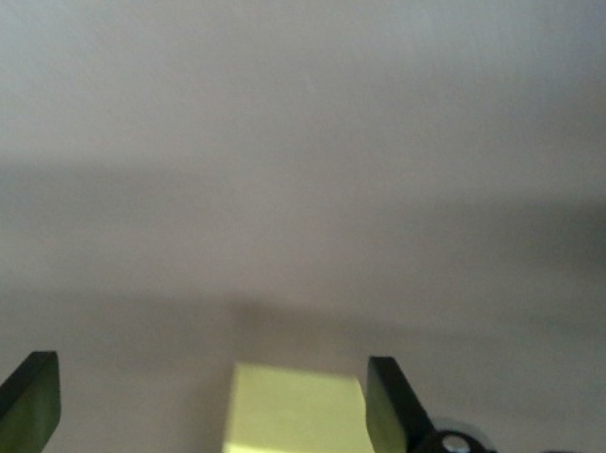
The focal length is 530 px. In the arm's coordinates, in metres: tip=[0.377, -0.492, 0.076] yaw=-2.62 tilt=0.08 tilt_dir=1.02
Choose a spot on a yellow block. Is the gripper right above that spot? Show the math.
Yellow block: pixel (290, 434)
Spot straight below the gripper: (238, 291)
Error right in the image ≈ 0.024 m
Error up in the image ≈ -0.041 m
Image right, in the arm's axes = (cos(yaw), sin(yaw)) = (cos(-2.62), sin(-2.62)) = (-0.867, -0.498)
Image up, in the arm's axes = (-sin(yaw), cos(yaw)) = (0.498, -0.867)
Move = error right × image right + error up × image up = 0.024 × (-0.867, -0.498) + (-0.041) × (0.498, -0.867) = (-0.041, 0.024) m
Target = tip + move = (0.377, -0.492) + (-0.041, 0.024) = (0.336, -0.468) m
Distance to move = √((-0.041)² + 0.024²) = 0.048 m
Lined up (within 0.02 m)? 0.048 ≥ 0.02, so no
